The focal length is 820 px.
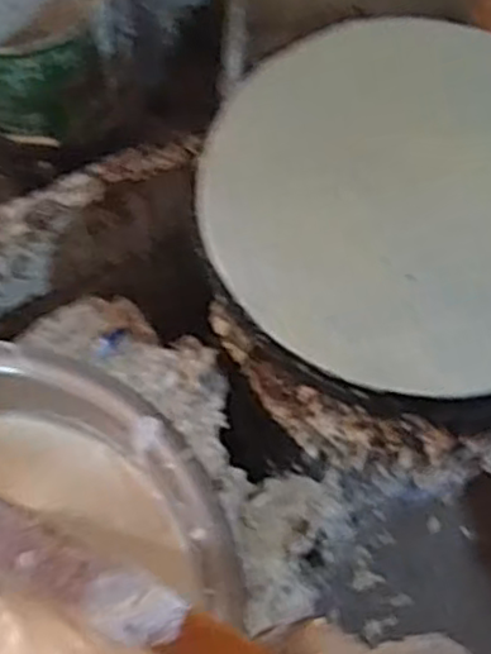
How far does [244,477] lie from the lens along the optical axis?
2.890ft

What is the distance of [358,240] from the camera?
0.679m

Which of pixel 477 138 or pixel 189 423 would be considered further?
pixel 189 423

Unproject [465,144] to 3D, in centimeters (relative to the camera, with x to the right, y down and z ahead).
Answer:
(19.9, -16.5, 72.3)

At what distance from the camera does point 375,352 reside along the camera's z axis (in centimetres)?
65.0

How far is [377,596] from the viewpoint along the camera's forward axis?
1.410 metres

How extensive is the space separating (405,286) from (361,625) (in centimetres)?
91.1

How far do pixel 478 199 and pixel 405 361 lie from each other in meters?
0.167

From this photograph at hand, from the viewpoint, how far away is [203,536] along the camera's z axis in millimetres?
698

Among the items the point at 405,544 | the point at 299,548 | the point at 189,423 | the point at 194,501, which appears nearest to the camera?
the point at 194,501

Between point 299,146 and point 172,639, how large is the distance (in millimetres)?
512

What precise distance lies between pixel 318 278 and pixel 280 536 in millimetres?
291

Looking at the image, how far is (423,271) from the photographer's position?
66.8 cm

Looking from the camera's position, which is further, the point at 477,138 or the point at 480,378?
the point at 477,138

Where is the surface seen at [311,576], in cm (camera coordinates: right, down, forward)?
(11.6, 42.4, 140.5)

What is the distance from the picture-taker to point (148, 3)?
171.6 cm

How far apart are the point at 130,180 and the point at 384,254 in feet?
1.309

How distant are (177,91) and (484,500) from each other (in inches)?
41.00

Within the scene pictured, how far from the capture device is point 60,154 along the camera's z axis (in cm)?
149.0

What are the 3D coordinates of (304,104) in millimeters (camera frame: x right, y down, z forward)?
(55, -204, 747)

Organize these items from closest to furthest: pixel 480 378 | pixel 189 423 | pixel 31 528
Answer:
1. pixel 31 528
2. pixel 480 378
3. pixel 189 423

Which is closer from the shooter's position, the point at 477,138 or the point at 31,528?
the point at 31,528

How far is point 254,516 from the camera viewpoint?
834 mm
